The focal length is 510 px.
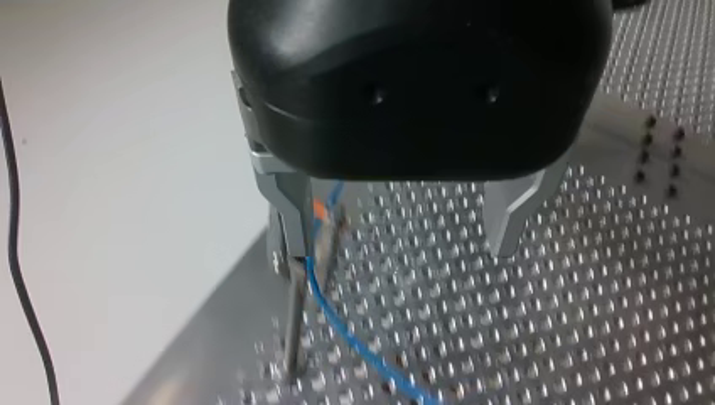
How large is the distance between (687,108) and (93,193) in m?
0.590

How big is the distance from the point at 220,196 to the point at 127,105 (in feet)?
0.449

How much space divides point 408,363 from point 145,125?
303 mm

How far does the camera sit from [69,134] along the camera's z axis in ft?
1.402

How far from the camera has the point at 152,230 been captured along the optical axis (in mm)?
383

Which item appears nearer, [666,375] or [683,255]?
[666,375]

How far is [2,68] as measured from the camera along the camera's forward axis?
0.461m

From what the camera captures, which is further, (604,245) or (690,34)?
(690,34)

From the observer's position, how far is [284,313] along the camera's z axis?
34.5cm

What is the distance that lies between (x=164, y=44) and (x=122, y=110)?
0.100m

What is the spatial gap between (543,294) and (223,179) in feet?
0.883

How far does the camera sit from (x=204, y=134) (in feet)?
1.490

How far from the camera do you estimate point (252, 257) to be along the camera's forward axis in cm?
36.8

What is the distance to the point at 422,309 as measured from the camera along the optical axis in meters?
0.363

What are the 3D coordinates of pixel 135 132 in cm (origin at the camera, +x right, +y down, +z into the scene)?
(-19.6, -7.4, 44.2)

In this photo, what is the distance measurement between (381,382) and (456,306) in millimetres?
82

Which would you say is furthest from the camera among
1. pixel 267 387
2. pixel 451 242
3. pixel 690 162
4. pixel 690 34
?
pixel 690 34

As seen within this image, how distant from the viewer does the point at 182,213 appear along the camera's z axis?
15.60 inches

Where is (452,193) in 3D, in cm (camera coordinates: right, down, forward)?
(7.6, -2.1, 43.3)

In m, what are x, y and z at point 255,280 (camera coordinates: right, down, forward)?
(-0.075, 0.044, 0.357)

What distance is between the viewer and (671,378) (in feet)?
1.183

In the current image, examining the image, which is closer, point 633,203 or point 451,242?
point 451,242

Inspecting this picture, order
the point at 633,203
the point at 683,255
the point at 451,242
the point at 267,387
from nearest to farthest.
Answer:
1. the point at 267,387
2. the point at 451,242
3. the point at 683,255
4. the point at 633,203
